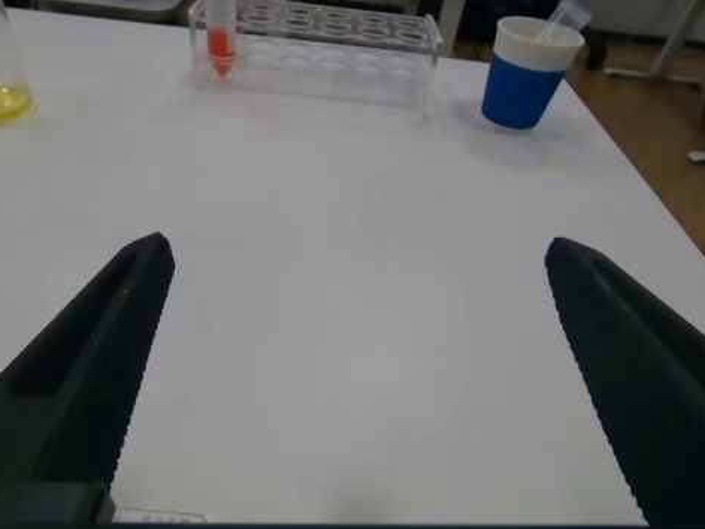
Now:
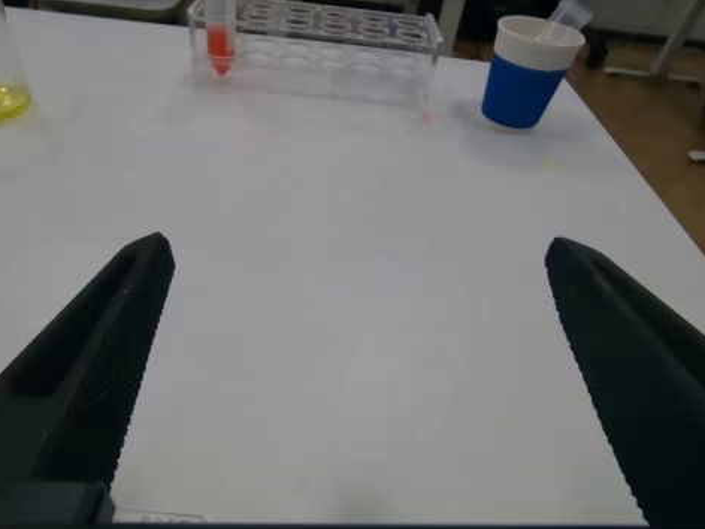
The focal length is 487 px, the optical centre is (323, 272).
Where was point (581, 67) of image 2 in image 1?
[581, 68]
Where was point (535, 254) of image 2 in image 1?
[535, 254]
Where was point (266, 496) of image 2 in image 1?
[267, 495]
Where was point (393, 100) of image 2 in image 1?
[393, 101]
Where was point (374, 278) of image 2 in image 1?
[374, 278]
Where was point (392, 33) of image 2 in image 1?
[392, 34]
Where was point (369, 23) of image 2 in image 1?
[369, 23]
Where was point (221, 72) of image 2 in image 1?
[222, 72]
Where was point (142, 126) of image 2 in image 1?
[143, 126]
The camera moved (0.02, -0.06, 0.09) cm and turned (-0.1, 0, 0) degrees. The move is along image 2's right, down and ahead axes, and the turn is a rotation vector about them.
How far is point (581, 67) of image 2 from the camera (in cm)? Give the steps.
In image 1: (581, 68)
Lens distortion: small
With the camera's turn undone = (581, 68) rotated by (0.1, 0, 0) degrees = (581, 67)
Disparity in x = 581 - 581 = 0 px, too small to triangulate
Depth: about 275.2 cm
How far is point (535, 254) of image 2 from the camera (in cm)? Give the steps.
In image 1: (535, 254)
Lens distortion: small
With the camera's turn undone = (535, 254) rotated by (0.1, 0, 0) degrees = (535, 253)
Disparity in y = 253 - 254 = -1 px, too small to triangulate
Depth: about 35.7 cm
